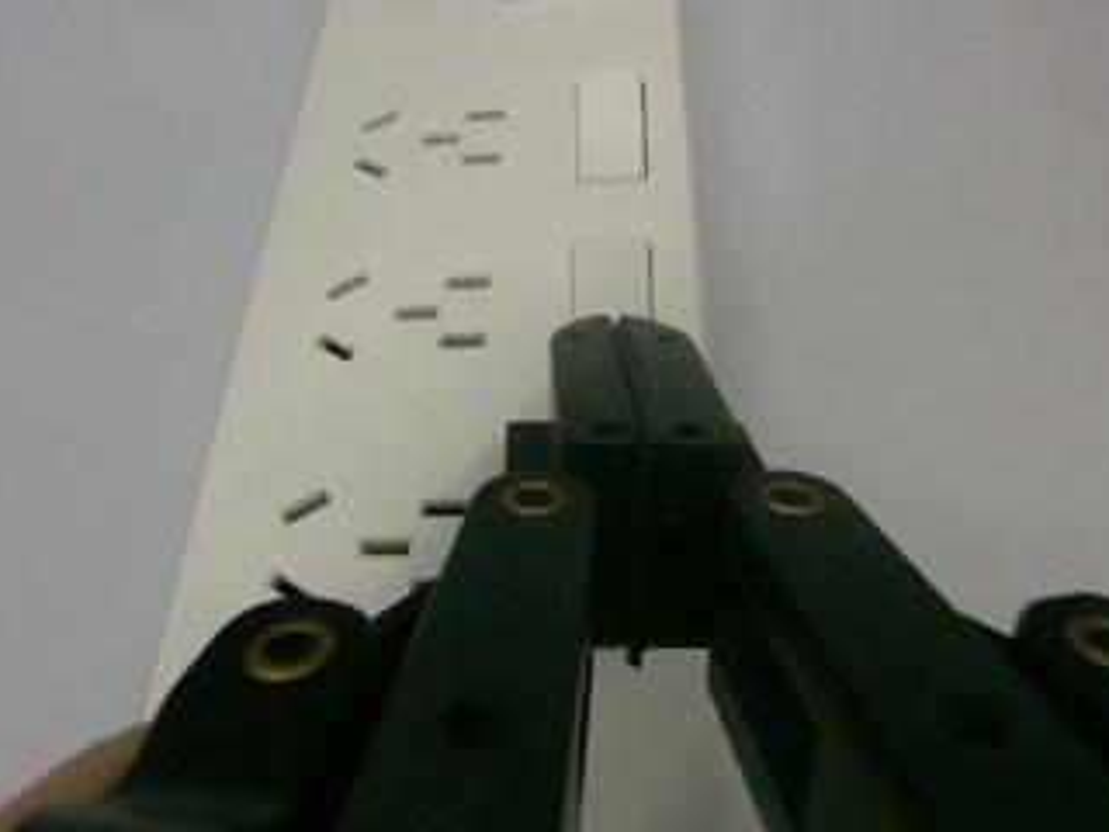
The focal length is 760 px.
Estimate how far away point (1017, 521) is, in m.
0.133
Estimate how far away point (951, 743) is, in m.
0.050
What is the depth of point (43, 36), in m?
0.244
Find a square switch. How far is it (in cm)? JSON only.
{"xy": [615, 282], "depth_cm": 13.8}
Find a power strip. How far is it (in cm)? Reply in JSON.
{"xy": [490, 313], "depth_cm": 14.0}
